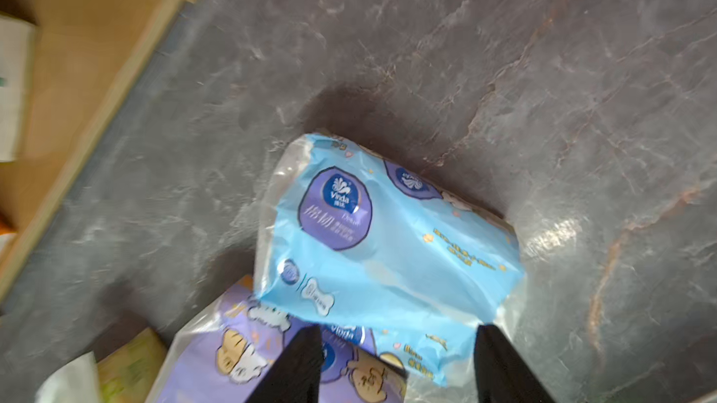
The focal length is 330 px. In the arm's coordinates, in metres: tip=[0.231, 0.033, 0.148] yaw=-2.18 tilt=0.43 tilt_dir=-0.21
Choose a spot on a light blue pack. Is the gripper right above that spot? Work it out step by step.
Light blue pack: pixel (381, 255)
Spot straight below the gripper: (424, 245)
Gap right in the image: about -0.024 m
Gap up in the image: about -0.004 m
Image right, in the arm's axes = (cos(yaw), sin(yaw)) = (cos(-2.18), sin(-2.18)) = (-0.572, -0.820)
Image up, in the arm's axes = (-sin(yaw), cos(yaw)) = (0.820, -0.572)
Move = gap right * image right + gap up * image up = -0.024 * (-0.572, -0.820) + (-0.004) * (0.820, -0.572) = (0.010, 0.022) m
Target = tip + move = (0.231, 0.033) + (0.010, 0.022) = (0.241, 0.055) m
Distance to move = sqrt(0.010^2 + 0.022^2) = 0.024 m
Lined up (within 0.02 m)? 0.024 >= 0.02, so no
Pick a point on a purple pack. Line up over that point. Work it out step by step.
Purple pack: pixel (226, 350)
Spot straight below the gripper: (424, 245)
Gap right in the image: about -0.121 m
Gap up in the image: about -0.067 m
Image right, in the arm's axes = (cos(yaw), sin(yaw)) = (cos(-2.18), sin(-2.18)) = (-0.572, -0.820)
Image up, in the arm's axes = (-sin(yaw), cos(yaw)) = (0.820, -0.572)
Move = gap right * image right + gap up * image up = -0.121 * (-0.572, -0.820) + (-0.067) * (0.820, -0.572) = (0.014, 0.138) m
Target = tip + move = (0.231, 0.033) + (0.014, 0.138) = (0.245, 0.171) m
Distance to move = sqrt(0.014^2 + 0.138^2) = 0.139 m
Lined up already (within 0.02 m)? 0.139 >= 0.02, so no
